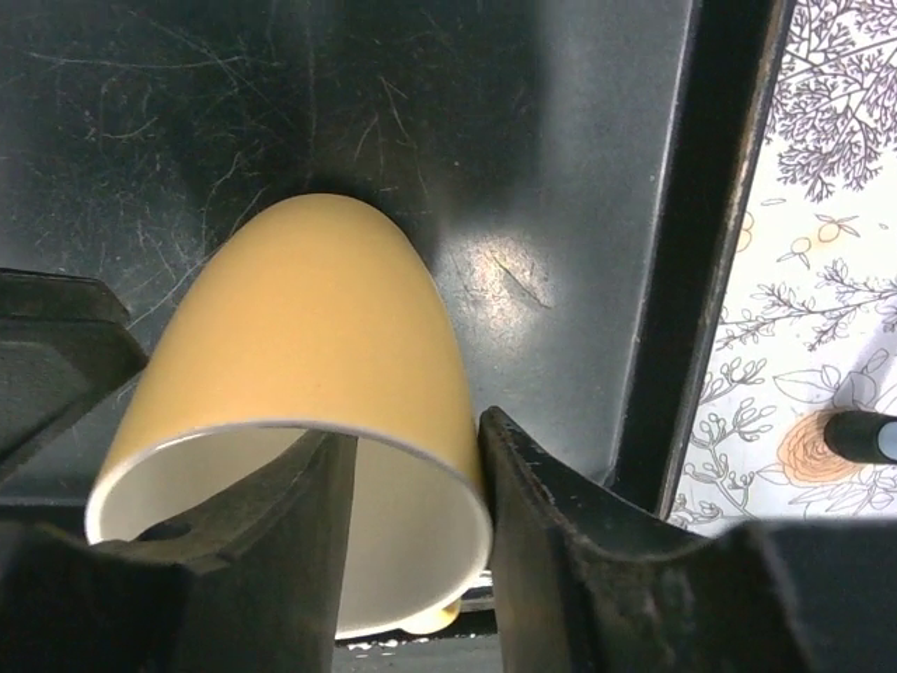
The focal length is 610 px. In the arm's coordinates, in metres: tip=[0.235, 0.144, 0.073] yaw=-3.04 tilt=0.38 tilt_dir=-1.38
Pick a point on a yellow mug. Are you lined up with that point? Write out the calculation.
Yellow mug: pixel (307, 342)
Where the gripper would land: (425, 298)
Error right in the image ~ -0.018 m
Error up in the image ~ 0.035 m (measured parallel to the ground, though from here the point appears below the landing spot)
Image right, in the arm's axes = (cos(yaw), sin(yaw)) = (cos(-3.04), sin(-3.04)) = (-0.995, -0.101)
Image up, in the arm's axes = (-sin(yaw), cos(yaw)) = (0.101, -0.995)
Move = error right * image right + error up * image up = -0.018 * (-0.995, -0.101) + 0.035 * (0.101, -0.995) = (0.021, -0.033) m
New position = tip + move = (0.235, 0.144) + (0.021, -0.033) = (0.256, 0.111) m
Distance to move = sqrt(0.021**2 + (-0.033)**2) = 0.039 m
Lined up (within 0.02 m)? 0.039 >= 0.02, so no
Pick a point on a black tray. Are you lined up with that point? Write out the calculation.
Black tray: pixel (60, 136)
Where the gripper would land: (425, 298)
Error right in the image ~ -0.113 m
Error up in the image ~ 0.056 m
Image right, in the arm's axes = (cos(yaw), sin(yaw)) = (cos(-3.04), sin(-3.04)) = (-0.995, -0.101)
Image up, in the arm's axes = (-sin(yaw), cos(yaw)) = (0.101, -0.995)
Move = error right * image right + error up * image up = -0.113 * (-0.995, -0.101) + 0.056 * (0.101, -0.995) = (0.118, -0.044) m
New position = tip + move = (0.235, 0.144) + (0.118, -0.044) = (0.353, 0.100) m
Distance to move = sqrt(0.118**2 + (-0.044)**2) = 0.126 m
Lined up (within 0.02 m)? 0.126 >= 0.02, so no
